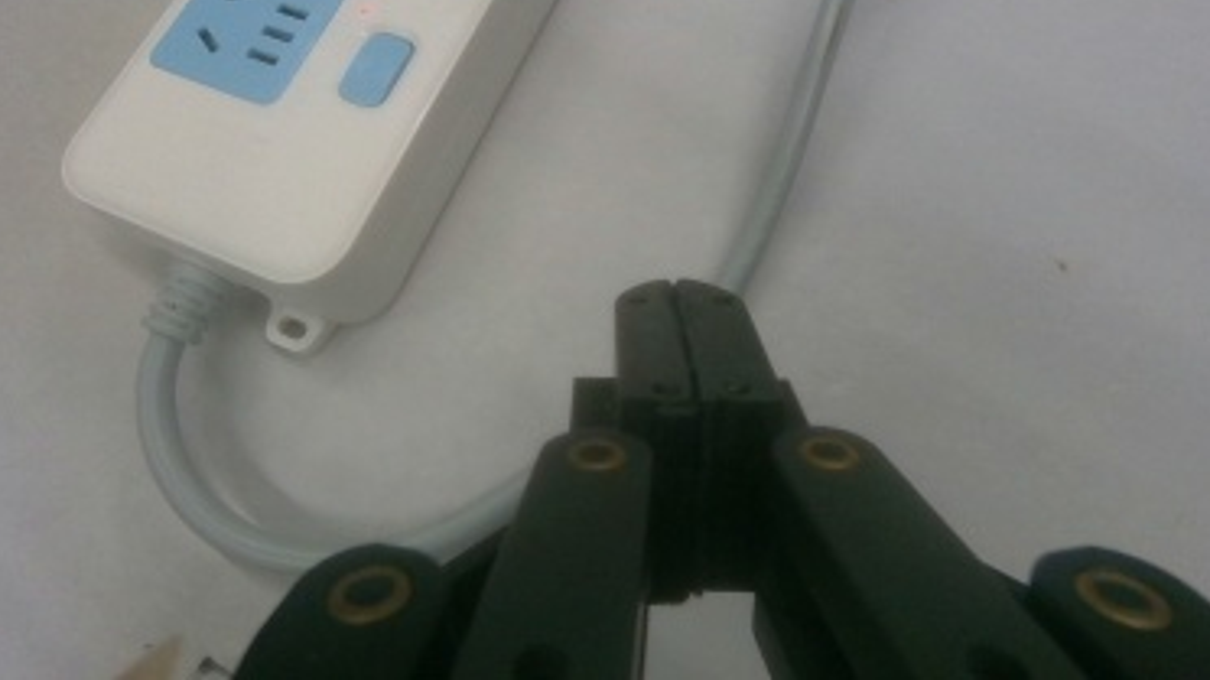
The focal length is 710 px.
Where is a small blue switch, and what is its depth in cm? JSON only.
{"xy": [385, 53], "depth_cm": 15.1}
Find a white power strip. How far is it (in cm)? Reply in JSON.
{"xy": [274, 144], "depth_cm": 14.5}
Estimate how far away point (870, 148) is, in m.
0.172
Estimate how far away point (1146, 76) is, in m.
0.175
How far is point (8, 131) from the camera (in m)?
0.185
